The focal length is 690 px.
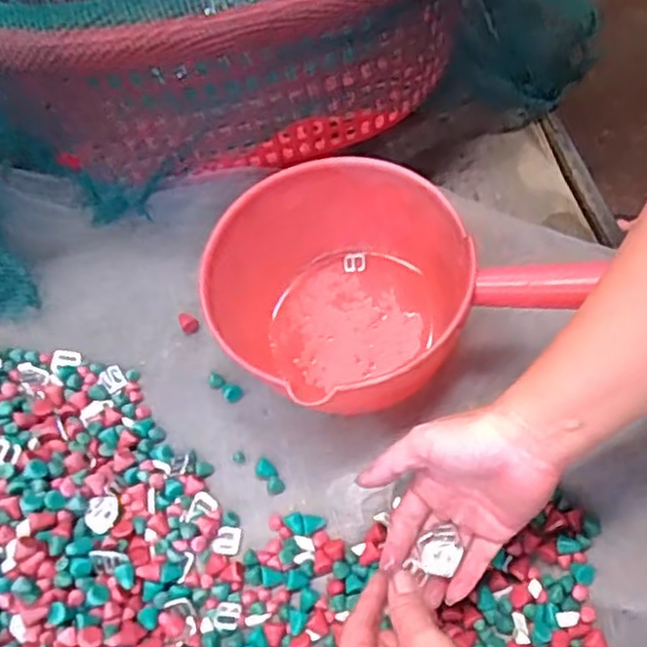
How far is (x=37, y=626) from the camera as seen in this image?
0.449 m

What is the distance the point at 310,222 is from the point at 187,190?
14.9cm

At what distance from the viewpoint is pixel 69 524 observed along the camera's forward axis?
501mm

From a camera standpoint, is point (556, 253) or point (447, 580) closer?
point (447, 580)

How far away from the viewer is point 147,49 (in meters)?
0.510

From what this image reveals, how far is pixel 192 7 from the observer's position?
1.667 feet

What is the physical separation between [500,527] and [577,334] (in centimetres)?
14.0

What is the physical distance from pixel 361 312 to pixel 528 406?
23.1 cm

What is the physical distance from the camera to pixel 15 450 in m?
0.530

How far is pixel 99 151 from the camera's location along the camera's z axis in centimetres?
60.3

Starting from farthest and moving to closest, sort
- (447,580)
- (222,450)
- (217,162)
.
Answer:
1. (217,162)
2. (222,450)
3. (447,580)

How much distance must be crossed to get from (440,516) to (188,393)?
0.779 ft

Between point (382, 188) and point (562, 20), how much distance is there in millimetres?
290

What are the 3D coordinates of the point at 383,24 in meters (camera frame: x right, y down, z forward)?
(0.052, -0.224, 0.548)

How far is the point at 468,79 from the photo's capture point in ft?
2.130

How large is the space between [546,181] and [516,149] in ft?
0.145

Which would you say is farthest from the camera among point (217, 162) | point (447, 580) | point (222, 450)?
point (217, 162)

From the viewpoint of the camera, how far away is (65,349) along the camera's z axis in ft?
1.953

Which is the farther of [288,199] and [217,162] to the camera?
[217,162]

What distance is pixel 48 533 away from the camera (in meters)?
0.494

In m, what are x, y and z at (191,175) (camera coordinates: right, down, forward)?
(-0.107, -0.125, 0.641)

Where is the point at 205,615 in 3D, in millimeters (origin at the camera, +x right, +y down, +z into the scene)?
(-76, 201, 471)

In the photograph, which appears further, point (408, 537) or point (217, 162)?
point (217, 162)
